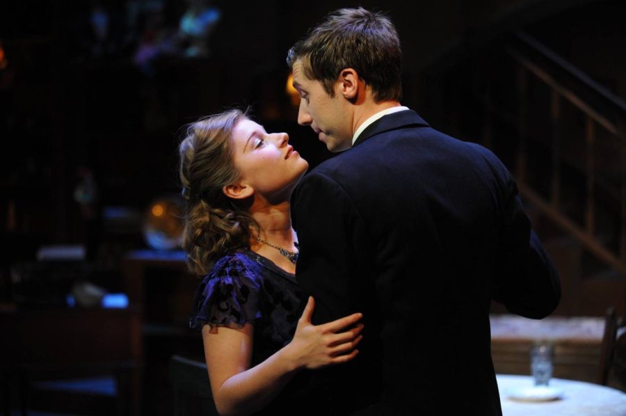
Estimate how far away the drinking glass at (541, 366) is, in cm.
530.1
